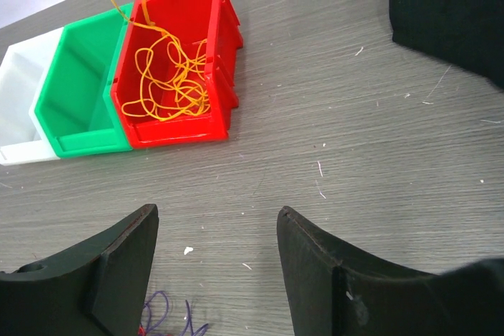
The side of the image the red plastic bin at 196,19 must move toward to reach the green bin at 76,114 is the left.
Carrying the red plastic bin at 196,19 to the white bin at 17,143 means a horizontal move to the left in the frame.
